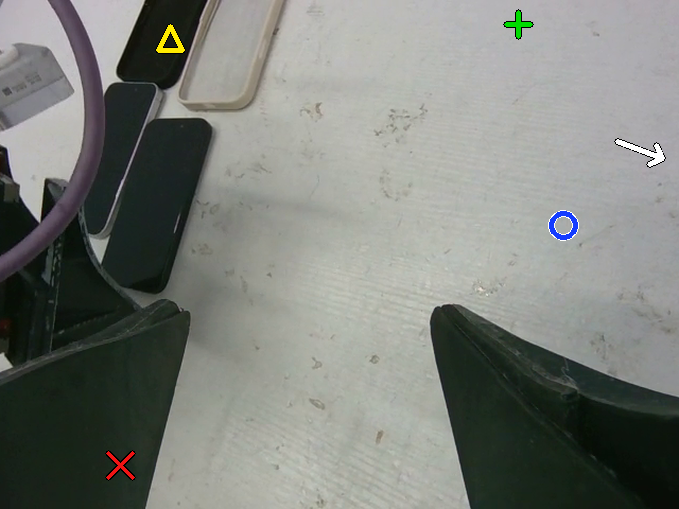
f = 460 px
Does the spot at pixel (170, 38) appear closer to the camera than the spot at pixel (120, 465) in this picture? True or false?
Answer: false
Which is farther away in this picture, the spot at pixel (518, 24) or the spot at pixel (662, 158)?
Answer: the spot at pixel (518, 24)
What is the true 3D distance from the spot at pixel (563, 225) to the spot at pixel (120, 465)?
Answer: roughly 24.6 centimeters
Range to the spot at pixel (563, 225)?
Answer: roughly 26.2 centimeters
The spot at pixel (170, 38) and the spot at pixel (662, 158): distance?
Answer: roughly 40.1 centimeters
